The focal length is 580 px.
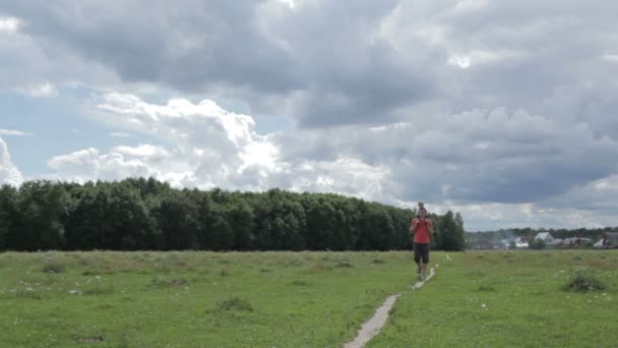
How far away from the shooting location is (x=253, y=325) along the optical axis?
621 inches

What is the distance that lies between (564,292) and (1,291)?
67.8 ft

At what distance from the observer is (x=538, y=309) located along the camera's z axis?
16.9 m

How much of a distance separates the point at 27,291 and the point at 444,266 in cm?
2671

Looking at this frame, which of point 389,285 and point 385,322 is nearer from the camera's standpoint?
point 385,322

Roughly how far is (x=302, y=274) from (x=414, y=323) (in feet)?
58.7

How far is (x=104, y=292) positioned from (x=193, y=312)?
634 cm

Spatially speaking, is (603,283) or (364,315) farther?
(603,283)

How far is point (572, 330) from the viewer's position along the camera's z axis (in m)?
13.7

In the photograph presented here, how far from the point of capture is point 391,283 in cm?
2641

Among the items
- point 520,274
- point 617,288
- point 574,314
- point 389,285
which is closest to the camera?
point 574,314

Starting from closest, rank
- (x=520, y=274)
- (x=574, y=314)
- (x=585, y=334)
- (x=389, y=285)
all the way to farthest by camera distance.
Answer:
1. (x=585, y=334)
2. (x=574, y=314)
3. (x=389, y=285)
4. (x=520, y=274)

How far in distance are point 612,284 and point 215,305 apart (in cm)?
1501

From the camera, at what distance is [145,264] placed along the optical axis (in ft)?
115

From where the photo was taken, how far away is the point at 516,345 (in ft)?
40.9

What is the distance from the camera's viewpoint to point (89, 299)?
67.3ft

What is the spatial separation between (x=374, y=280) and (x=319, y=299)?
314 inches

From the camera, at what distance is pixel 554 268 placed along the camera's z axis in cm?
3656

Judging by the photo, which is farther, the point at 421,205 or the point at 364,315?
the point at 421,205

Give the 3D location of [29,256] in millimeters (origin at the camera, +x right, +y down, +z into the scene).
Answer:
(-17994, 5343, 37188)

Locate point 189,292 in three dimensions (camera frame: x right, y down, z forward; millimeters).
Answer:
(-4832, 4791, 23328)

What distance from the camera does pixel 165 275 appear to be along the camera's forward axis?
30.3m

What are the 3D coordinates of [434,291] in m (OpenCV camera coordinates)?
(4.90, 4.58, 22.50)
